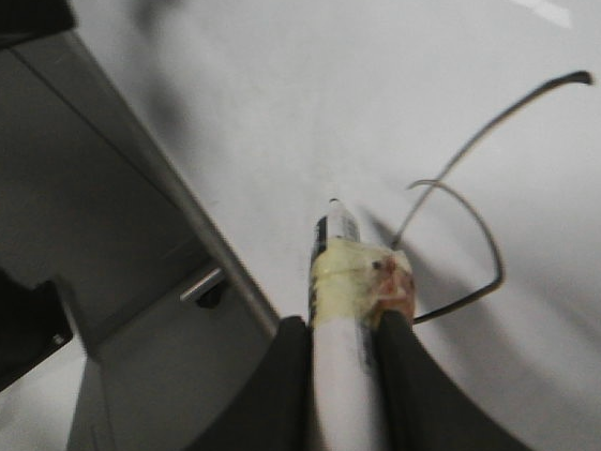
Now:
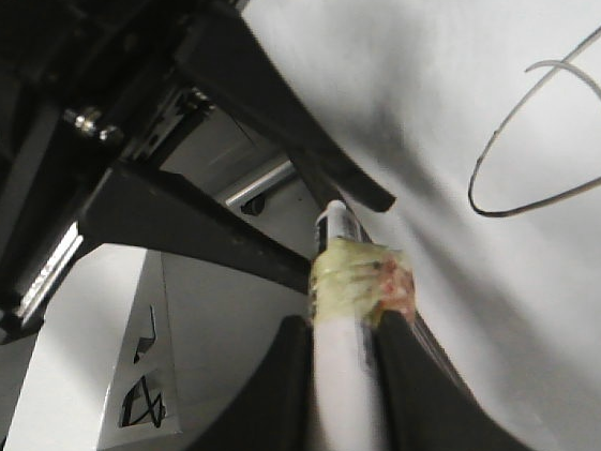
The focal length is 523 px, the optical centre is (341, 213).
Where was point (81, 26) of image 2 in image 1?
moved
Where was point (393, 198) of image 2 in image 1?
moved
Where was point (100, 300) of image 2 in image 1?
[36, 427]
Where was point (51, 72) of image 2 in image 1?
moved
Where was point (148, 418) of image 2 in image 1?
out of view
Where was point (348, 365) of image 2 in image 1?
moved
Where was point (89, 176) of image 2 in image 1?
moved
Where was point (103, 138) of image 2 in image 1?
moved
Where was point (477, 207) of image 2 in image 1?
hidden
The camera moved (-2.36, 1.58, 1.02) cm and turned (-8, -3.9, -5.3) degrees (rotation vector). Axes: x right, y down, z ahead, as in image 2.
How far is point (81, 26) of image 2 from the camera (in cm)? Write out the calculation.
Same point in image 1: it moved, so can't triangulate
Depth ≈ 13.0 cm
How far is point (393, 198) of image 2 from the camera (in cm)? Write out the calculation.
Same point in image 1: it moved, so can't triangulate
Depth ≈ 16.7 cm
